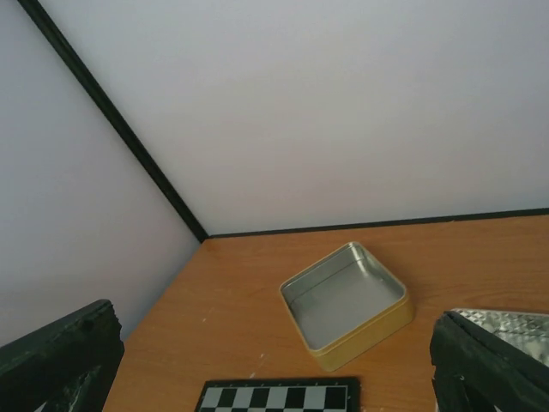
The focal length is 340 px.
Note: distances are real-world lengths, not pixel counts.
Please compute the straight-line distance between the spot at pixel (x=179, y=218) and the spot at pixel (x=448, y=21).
Approximately 879 millimeters.
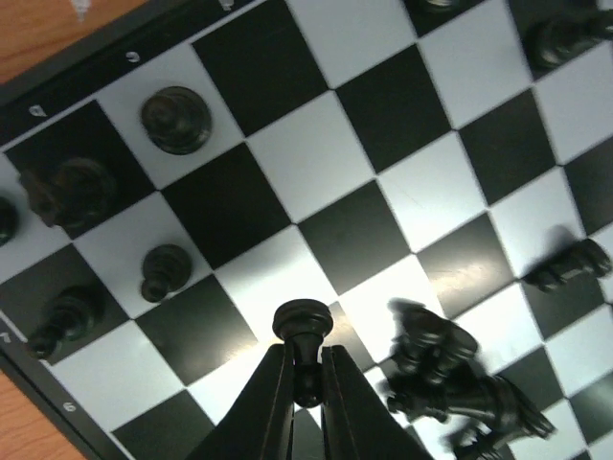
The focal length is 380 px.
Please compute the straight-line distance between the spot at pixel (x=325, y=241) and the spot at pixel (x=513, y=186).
Approximately 72 millimeters.
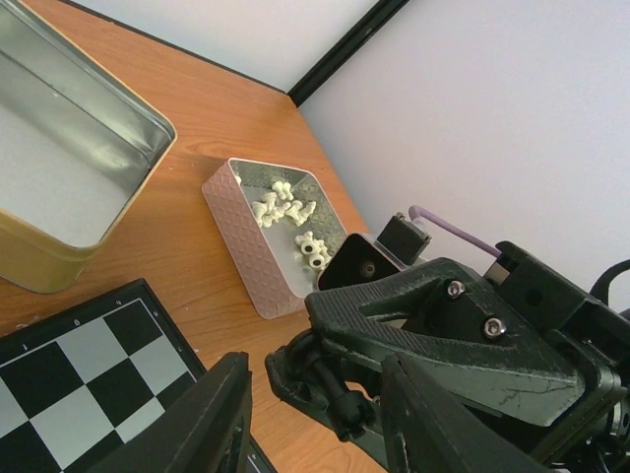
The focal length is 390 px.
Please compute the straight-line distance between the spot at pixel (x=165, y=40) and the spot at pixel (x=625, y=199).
Approximately 737 millimeters.
